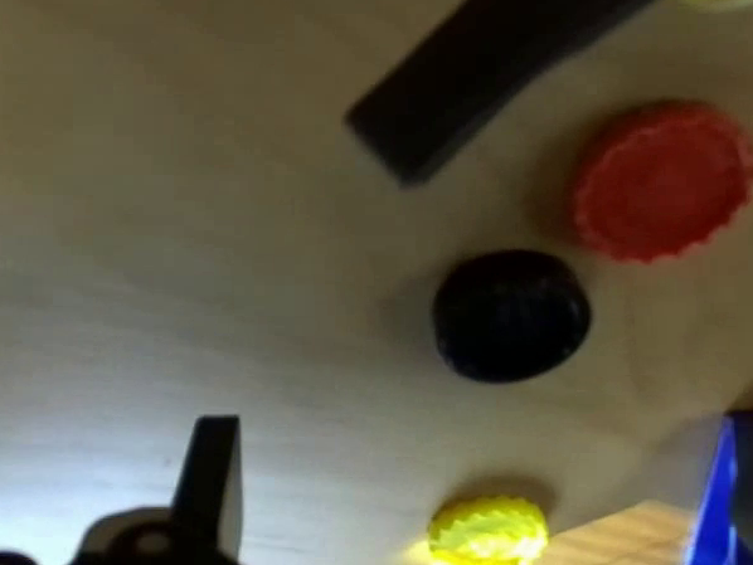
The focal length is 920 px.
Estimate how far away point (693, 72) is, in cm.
15.3
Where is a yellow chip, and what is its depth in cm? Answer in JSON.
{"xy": [489, 537], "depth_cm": 24.2}
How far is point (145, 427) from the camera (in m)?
0.207
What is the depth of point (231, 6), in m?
0.139
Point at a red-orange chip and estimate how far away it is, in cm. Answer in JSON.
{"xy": [664, 180], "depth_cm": 16.3}
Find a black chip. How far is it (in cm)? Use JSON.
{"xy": [511, 317], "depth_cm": 18.1}
